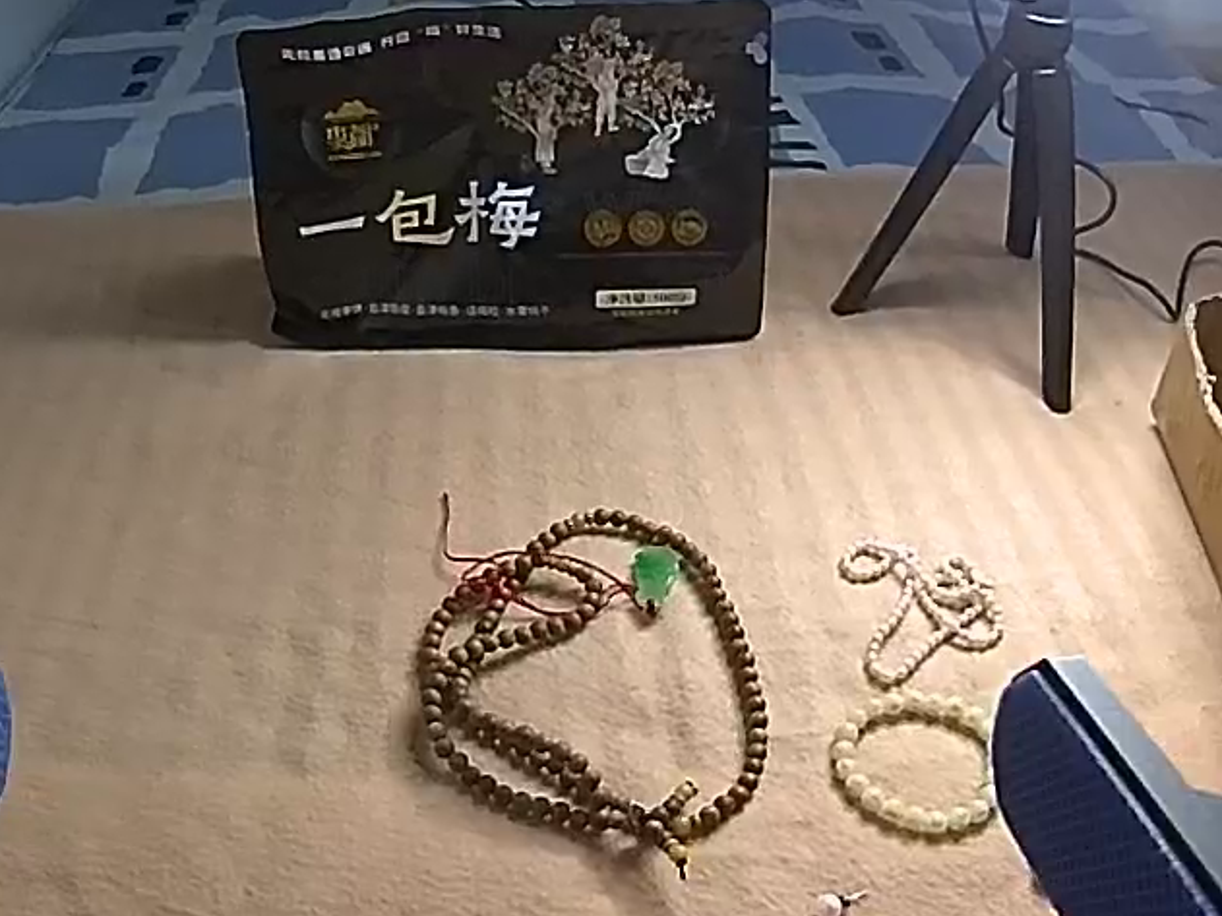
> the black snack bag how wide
15.8 centimetres
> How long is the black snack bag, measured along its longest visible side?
23.4 centimetres
